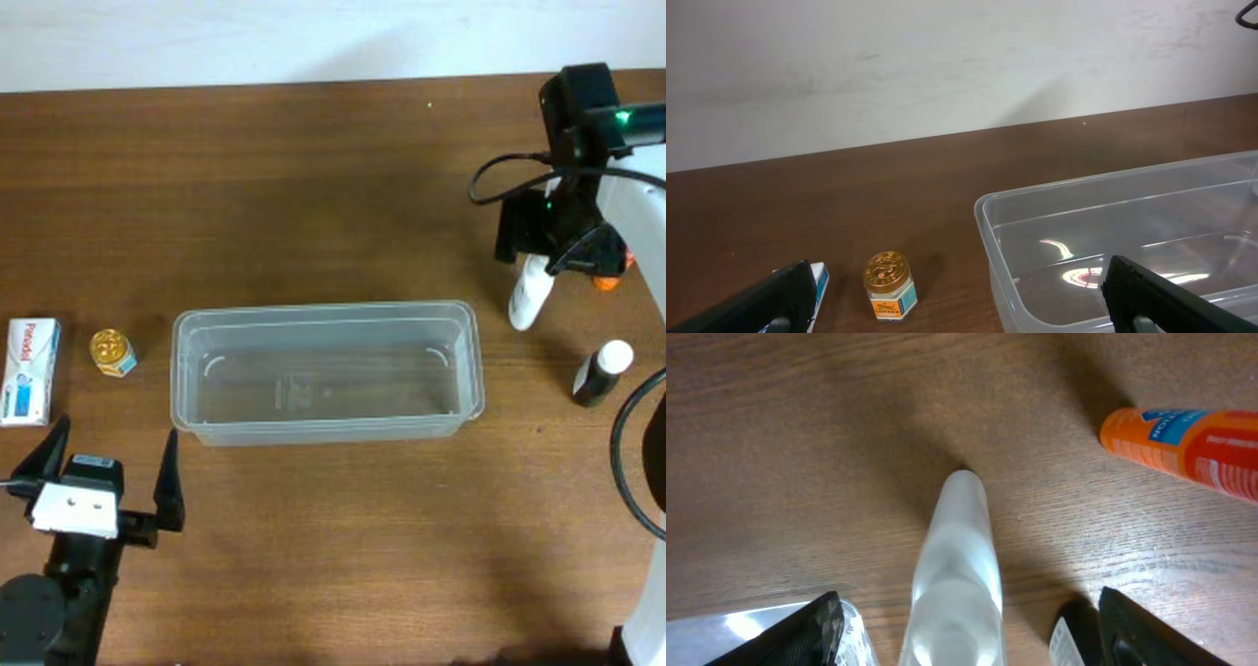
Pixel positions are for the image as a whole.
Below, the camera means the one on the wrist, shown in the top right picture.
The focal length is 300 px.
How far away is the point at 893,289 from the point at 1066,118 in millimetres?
550

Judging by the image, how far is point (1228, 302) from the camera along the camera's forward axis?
0.163 m

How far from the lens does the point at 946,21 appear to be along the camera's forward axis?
0.533 m

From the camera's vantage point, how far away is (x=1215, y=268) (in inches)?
11.54

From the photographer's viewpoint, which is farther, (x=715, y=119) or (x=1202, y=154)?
(x=715, y=119)

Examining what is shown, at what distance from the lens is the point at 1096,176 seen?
10.76 inches

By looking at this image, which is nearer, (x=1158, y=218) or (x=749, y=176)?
(x=1158, y=218)

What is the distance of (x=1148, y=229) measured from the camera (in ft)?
1.020

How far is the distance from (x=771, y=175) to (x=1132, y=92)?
75.5 cm

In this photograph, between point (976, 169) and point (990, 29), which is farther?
point (990, 29)

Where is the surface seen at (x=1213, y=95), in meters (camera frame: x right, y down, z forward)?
(0.601, -0.172, 0.714)

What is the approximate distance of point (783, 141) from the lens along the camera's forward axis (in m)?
0.577

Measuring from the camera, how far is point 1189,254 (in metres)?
0.310

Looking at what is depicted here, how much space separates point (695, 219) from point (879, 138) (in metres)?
0.313

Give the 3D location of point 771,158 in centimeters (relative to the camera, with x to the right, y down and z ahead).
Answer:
(-37.6, -1.7, 58.7)

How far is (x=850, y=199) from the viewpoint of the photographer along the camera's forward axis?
1.454 ft

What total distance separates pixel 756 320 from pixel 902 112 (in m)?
0.549
